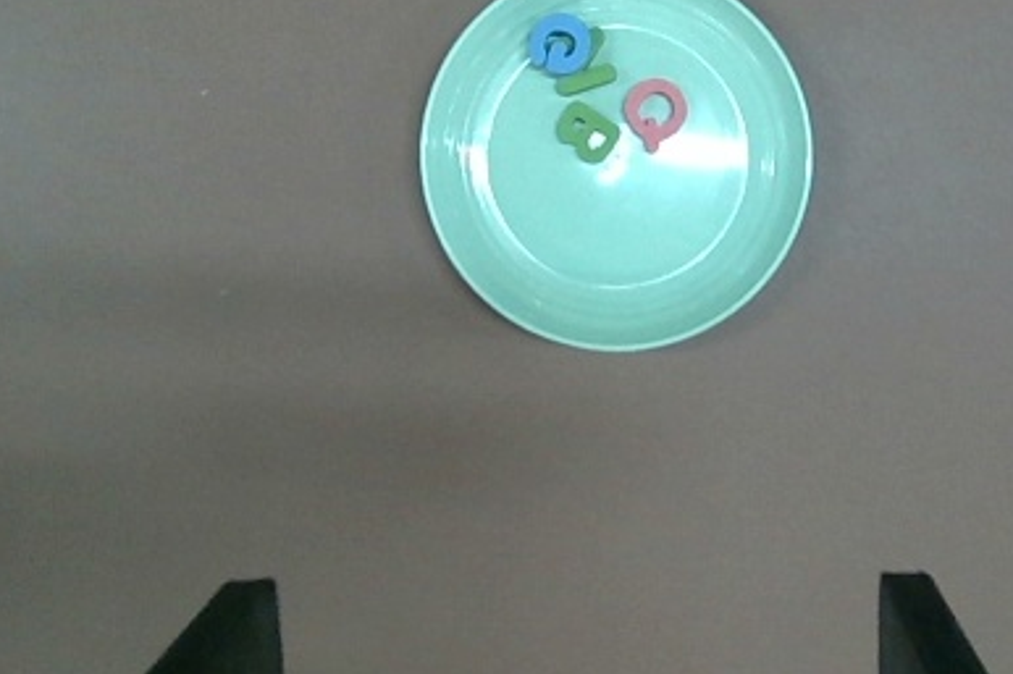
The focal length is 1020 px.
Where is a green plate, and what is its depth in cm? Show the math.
Position in the image: (631, 250)
Opposite edges: (421, 156), (812, 156)
Apparent size = 812 - 421 = 391 px
Physical size ≈ 19.8 cm
Distance from the camera = focal length × physical size / apparent size = 1020 × 19.8 / 391 = 51.7 cm
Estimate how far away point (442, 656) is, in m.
0.536
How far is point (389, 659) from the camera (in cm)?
53.5
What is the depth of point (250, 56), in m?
0.527
